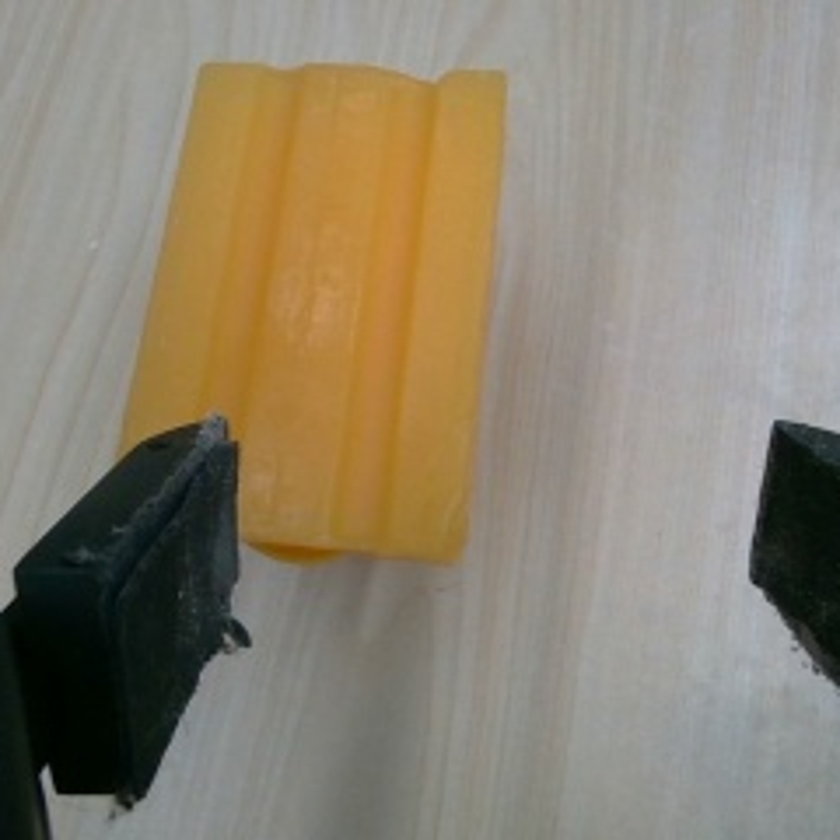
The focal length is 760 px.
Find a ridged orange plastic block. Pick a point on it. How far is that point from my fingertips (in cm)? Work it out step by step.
Where the fingertips would meet: at (495, 470), depth ≈ 11.4 cm
Ridged orange plastic block: at (313, 337), depth ≈ 15.2 cm
Ahead = object depth - fingertip depth = 15.2 - 11.4 = 3.8 cm
Right of the fingertips ≈ -3.3 cm
Down from the fingertips ≈ -2.4 cm
Total distance = sqrt(ahead^2 + right^2 + down^2) = sqrt(3.8^2 + (-3.3)^2 + (-2.4)^2) = 5.6 cm
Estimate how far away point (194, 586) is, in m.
0.082
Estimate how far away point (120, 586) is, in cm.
6.7
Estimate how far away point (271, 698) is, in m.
0.218
